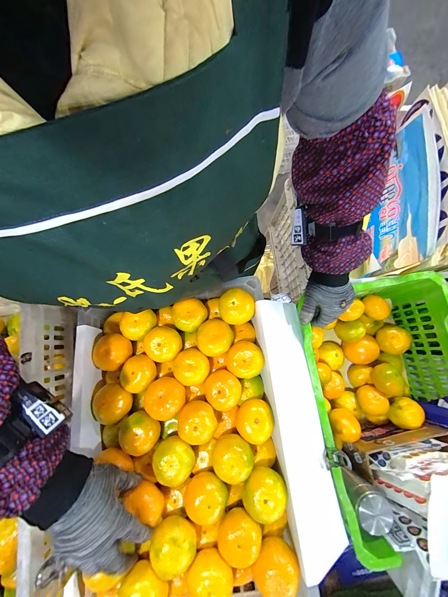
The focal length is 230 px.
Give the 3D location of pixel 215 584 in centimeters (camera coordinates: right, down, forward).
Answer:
(-1.2, 40.8, 33.2)

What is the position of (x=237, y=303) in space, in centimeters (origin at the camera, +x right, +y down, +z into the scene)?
(2.5, 1.0, 43.7)

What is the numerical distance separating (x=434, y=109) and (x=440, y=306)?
1.566ft

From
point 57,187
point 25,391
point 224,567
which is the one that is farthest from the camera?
point 224,567

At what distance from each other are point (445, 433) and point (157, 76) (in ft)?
2.407

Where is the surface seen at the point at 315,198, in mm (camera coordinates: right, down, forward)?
(133, -145, 338)

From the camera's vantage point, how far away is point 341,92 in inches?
9.21

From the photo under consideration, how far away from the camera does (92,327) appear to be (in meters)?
0.446

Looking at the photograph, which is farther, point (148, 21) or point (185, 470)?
point (185, 470)

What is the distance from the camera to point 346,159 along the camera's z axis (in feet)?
0.937

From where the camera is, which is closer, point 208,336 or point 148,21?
point 148,21

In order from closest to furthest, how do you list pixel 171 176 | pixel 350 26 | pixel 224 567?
1. pixel 171 176
2. pixel 350 26
3. pixel 224 567

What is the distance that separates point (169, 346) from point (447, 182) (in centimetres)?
68.5

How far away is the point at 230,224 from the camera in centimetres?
23.4

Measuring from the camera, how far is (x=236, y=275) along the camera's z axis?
1.337ft

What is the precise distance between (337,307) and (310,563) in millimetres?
386

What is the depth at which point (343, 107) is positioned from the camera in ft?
0.806

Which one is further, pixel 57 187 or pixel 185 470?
pixel 185 470

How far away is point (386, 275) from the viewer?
531 mm

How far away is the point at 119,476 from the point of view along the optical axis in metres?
0.333

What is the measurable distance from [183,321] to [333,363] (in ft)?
1.286

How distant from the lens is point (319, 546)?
0.350 m

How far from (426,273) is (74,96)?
2.003 feet
